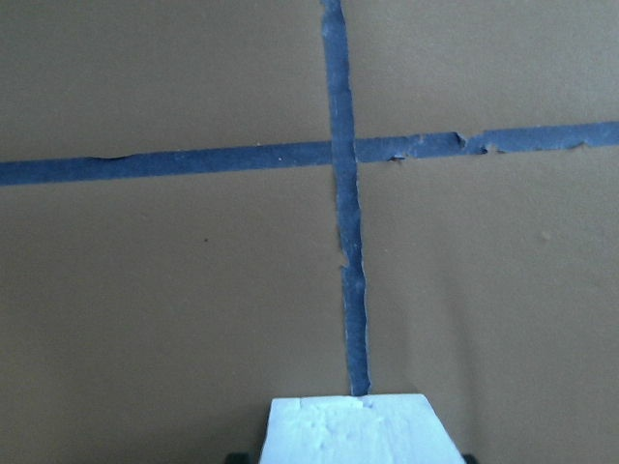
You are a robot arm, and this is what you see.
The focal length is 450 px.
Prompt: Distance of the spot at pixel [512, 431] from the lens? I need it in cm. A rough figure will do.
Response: 18 centimeters.

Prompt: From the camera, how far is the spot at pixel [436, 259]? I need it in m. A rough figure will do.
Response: 0.18 meters.

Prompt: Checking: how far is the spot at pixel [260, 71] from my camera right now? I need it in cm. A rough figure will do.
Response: 19 centimeters.

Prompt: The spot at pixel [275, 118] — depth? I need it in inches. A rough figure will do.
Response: 7 inches.

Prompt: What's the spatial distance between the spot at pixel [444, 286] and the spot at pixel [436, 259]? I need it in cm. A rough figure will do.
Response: 1 centimeter.

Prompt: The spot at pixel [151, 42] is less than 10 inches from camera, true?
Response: Yes.

